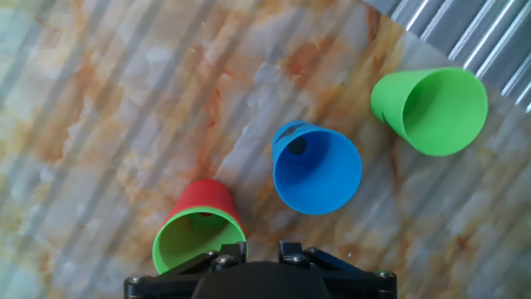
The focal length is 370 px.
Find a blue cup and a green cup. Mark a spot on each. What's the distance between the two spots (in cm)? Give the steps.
Blue cup: at (316, 154), depth ≈ 39.6 cm
Green cup: at (430, 102), depth ≈ 37.9 cm
Gap across the image ≈ 12.4 cm
Depth gap = 39.6 - 37.9 = 1.7 cm
Total distance = √(gap across the image² + depth gap²) = √(12.4² + 1.7²) = 12.5 cm
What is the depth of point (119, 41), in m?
0.35
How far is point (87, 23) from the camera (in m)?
0.35
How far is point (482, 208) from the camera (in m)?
0.44
